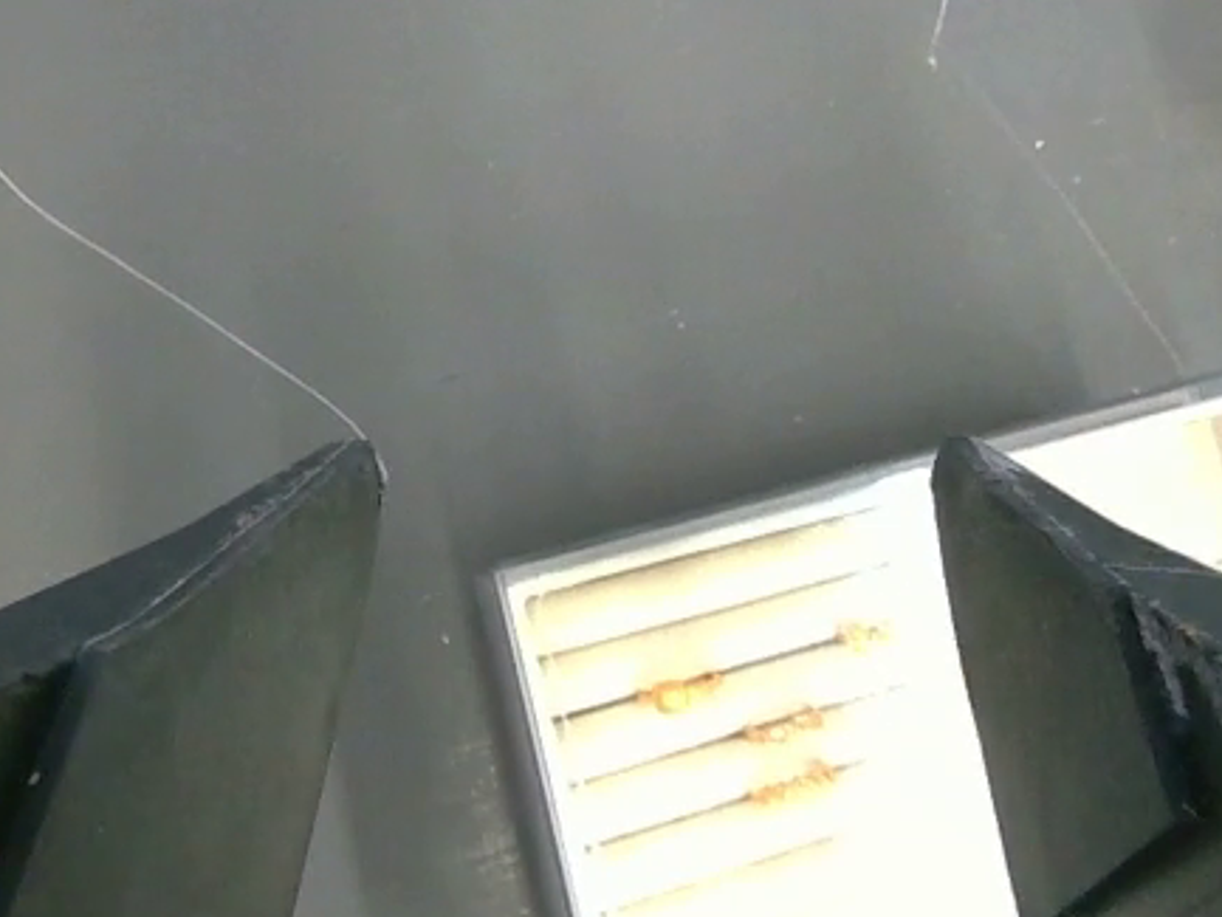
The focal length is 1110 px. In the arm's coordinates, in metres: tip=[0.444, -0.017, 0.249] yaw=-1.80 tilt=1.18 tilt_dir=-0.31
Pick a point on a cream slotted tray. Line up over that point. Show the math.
Cream slotted tray: pixel (763, 811)
Going straight down, the gripper lands at: (557, 562)
Offset right in the picture ≈ 0.061 m
Offset up in the picture ≈ -0.064 m
Picture right, in the arm's axes = (cos(yaw), sin(yaw)) = (cos(-1.80), sin(-1.80)) = (-0.227, -0.974)
Picture up, in the arm's axes = (-sin(yaw), cos(yaw)) = (0.974, -0.227)
Move = offset right × picture right + offset up × picture up = 0.061 × (-0.227, -0.974) + (-0.064) × (0.974, -0.227) = (-0.076, -0.045) m
New position = tip + move = (0.444, -0.017) + (-0.076, -0.045) = (0.368, -0.062) m
Length of the move = √((-0.076)² + (-0.045)²) = 0.088 m
Lined up before the move (within 0.02 m)? 0.088 ≥ 0.02, so no
